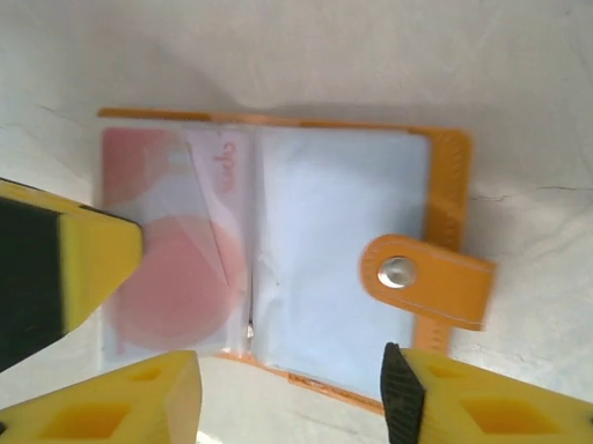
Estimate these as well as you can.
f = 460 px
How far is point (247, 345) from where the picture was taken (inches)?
7.2 in from the camera.
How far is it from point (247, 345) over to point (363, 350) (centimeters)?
~4.8 cm
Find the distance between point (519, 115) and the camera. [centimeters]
About 14.2 cm.
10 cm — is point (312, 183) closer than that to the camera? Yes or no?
no
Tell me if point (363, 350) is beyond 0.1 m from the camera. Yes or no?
yes
